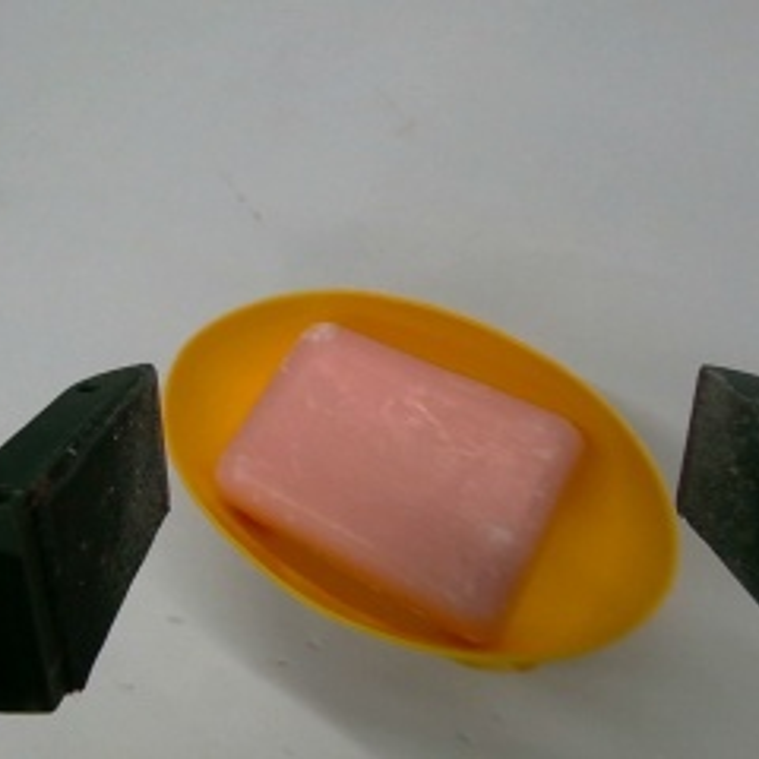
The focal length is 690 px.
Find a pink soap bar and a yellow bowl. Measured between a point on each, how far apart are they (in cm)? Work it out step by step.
Pink soap bar: at (393, 463), depth ≈ 15.7 cm
Yellow bowl: at (602, 570), depth ≈ 14.9 cm
Gap in the image plane ≈ 5.0 cm
Depth gap = 15.7 - 14.9 = 0.8 cm
Straight-line distance = sqrt(gap in the image plane^2 + depth gap^2) = sqrt(5.0^2 + 0.8^2) = 5.1 cm
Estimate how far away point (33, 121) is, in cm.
33.4
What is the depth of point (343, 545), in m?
0.15
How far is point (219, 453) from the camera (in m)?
0.17
